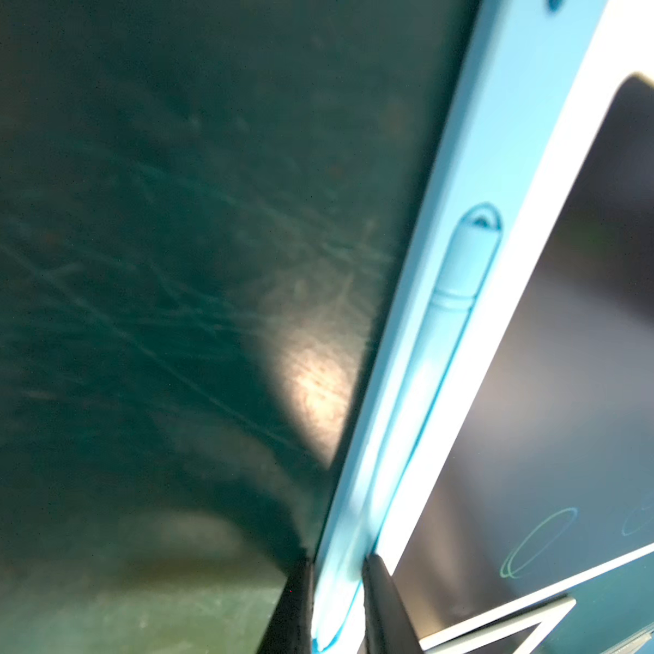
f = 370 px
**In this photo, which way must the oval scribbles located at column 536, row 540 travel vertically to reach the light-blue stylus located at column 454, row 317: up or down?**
Up

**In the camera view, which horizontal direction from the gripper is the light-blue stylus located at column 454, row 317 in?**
Right

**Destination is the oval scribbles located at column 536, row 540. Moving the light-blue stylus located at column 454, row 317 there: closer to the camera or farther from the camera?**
Farther

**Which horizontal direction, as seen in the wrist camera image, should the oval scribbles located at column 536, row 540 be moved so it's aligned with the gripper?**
Left

